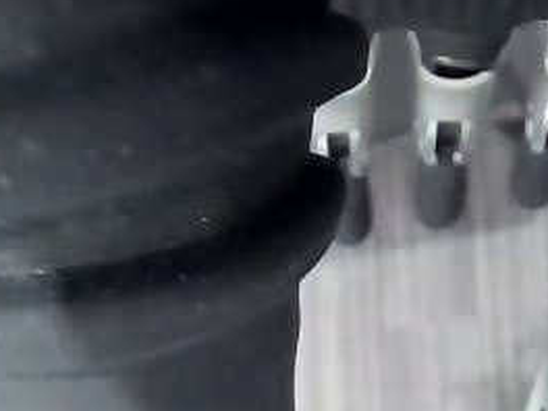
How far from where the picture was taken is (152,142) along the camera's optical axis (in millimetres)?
53

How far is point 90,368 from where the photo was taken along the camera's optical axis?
6.0 centimetres

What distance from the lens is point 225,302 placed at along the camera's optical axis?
0.199 feet

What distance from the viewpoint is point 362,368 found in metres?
0.71

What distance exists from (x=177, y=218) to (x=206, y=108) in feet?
0.03

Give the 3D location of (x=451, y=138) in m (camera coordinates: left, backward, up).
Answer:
(-0.045, -0.159, 0.018)

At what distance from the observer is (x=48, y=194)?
5.3cm

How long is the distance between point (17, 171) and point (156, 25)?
0.049ft

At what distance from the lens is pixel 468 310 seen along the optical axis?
63.5 centimetres

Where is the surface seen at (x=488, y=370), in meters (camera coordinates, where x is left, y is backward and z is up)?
(-0.221, -0.606, -0.168)

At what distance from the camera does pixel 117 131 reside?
52 mm

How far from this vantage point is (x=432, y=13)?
0.07 m

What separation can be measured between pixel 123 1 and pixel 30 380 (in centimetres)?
3.5

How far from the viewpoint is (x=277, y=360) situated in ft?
0.23

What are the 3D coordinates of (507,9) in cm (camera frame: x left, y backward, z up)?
(-2.7, -7.3, 2.3)
